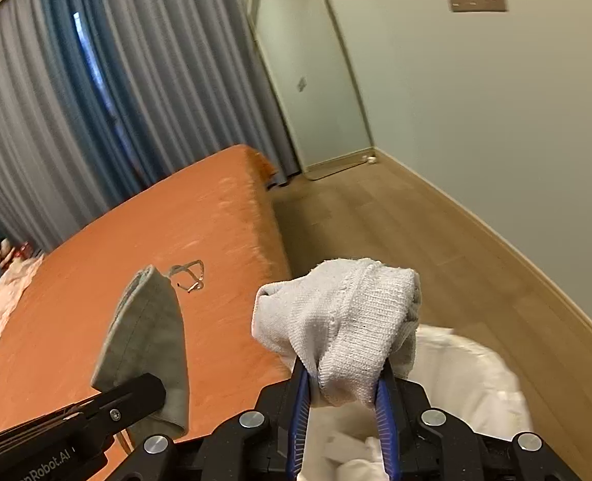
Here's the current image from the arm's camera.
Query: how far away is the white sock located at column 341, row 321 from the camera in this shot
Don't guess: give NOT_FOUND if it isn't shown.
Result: 96 millimeters
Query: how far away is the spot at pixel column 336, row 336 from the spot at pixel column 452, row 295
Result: 1033 millimeters
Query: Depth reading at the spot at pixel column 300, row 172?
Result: 2146 millimeters
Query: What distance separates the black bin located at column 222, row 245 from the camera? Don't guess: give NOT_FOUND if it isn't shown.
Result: NOT_FOUND
